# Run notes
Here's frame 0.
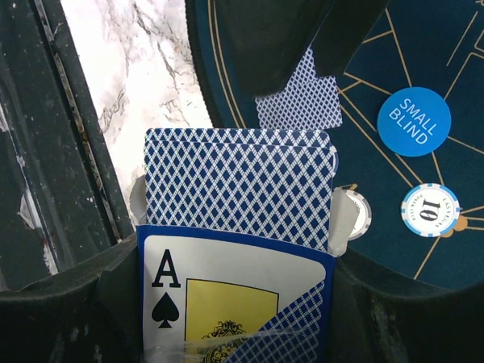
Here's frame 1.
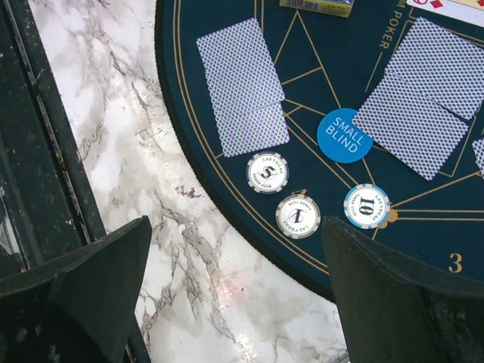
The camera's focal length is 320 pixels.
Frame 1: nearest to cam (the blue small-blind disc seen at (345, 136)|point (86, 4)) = The blue small-blind disc seen at (345, 136).
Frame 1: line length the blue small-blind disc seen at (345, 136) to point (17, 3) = 372mm.
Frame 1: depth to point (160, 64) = 315mm.
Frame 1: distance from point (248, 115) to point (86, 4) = 213mm.
